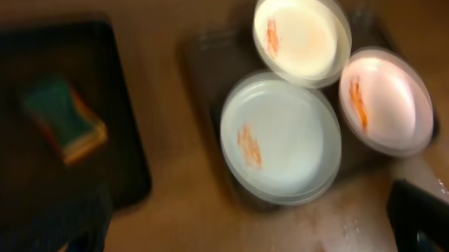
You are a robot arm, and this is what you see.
Prompt: Would swinging the camera left bring the sponge closer to the middle of the image?
Response: yes

Prompt: Swinging the camera left or right: which one points it more at the sponge?
Response: left

